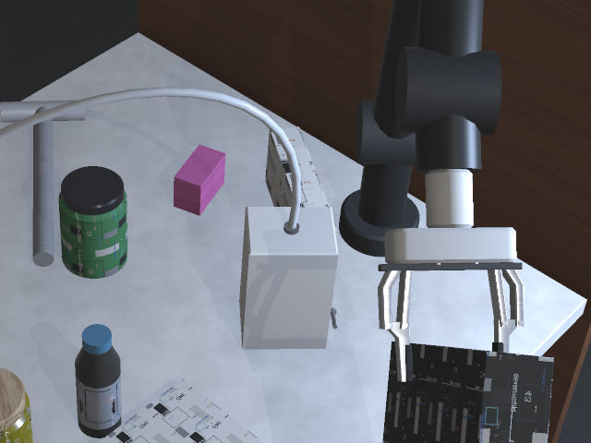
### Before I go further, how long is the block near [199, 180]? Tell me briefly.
Judging from the image, the block near [199, 180] is about 0.09 meters long.

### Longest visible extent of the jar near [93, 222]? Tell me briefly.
Physically, the jar near [93, 222] is about 0.13 meters in length.

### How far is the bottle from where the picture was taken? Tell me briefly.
The range from the camera to the bottle is 1.44 meters.

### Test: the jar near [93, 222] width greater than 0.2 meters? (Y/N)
N.

